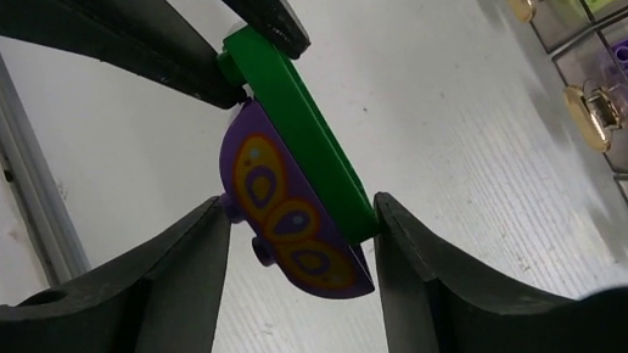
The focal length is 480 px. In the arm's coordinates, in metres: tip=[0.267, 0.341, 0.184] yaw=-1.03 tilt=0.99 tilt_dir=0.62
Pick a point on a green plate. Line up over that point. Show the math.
Green plate: at (291, 110)
Spot straight below the gripper: (300, 205)
Offset right in the image ≈ 0.004 m
Offset up in the image ≈ 0.023 m
Image right, in the arm's axes = (cos(yaw), sin(yaw)) = (cos(-1.03), sin(-1.03)) = (0.515, -0.857)
Image up, in the arm's axes = (-sin(yaw), cos(yaw)) = (0.857, 0.515)
Move = offset right × image right + offset up × image up = 0.004 × (0.515, -0.857) + 0.023 × (0.857, 0.515) = (0.022, 0.008) m
Goal = tip + move = (0.267, 0.341) + (0.022, 0.008) = (0.289, 0.349) m
Length of the move = √(0.022² + 0.008²) = 0.023 m
Lined up to begin with (within 0.02 m)? 0.023 ≥ 0.02, so no
